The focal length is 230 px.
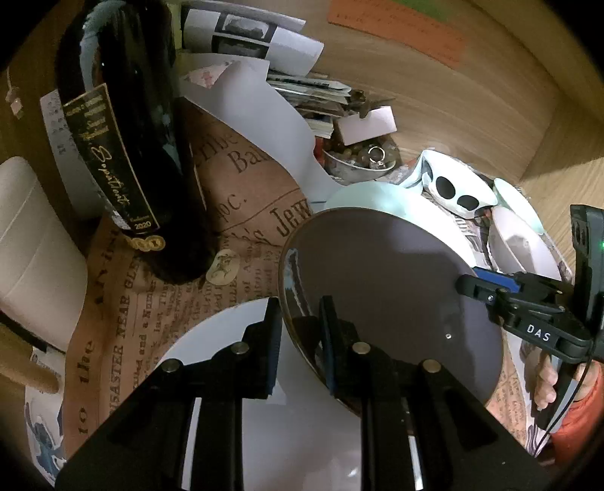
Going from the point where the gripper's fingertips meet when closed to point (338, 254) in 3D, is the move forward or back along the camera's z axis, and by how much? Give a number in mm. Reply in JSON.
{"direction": "forward", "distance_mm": 40}

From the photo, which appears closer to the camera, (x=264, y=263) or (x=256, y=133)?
(x=256, y=133)

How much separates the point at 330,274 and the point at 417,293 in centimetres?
7.8

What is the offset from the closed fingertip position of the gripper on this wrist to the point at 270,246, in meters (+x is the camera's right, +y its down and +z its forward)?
(-0.026, -0.033, 0.067)

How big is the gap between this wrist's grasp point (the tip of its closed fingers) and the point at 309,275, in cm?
1.9

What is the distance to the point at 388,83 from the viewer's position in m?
0.26

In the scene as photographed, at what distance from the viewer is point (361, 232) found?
0.609 ft

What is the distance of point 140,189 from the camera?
10.3cm

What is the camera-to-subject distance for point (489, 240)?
0.23 m

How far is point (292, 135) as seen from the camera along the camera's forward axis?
17.8cm

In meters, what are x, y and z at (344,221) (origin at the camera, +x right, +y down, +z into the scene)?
(0.035, -0.017, 0.186)

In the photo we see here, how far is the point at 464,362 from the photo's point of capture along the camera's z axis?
128 mm

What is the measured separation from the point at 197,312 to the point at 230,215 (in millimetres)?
83

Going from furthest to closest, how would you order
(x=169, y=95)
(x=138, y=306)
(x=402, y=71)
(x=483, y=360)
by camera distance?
1. (x=402, y=71)
2. (x=138, y=306)
3. (x=483, y=360)
4. (x=169, y=95)

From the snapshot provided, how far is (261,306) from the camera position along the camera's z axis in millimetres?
149

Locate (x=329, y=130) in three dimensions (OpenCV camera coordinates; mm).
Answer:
(28, -113, 213)

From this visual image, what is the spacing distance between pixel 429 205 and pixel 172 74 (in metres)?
0.29

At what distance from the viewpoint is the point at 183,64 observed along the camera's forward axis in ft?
0.35

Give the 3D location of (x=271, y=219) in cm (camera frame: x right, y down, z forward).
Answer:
(-2.4, -2.0, 18.8)

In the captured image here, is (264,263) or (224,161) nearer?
(224,161)

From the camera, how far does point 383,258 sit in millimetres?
178

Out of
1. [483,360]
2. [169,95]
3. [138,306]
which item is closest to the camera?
[169,95]

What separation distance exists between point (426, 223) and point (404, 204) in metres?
0.04

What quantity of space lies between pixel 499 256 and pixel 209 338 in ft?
1.01

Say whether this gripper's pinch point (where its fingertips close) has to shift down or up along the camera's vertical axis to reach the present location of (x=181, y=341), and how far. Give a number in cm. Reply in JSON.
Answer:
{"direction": "down", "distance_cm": 2.5}

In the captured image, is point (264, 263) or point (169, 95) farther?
point (264, 263)

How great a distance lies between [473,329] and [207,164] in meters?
0.26
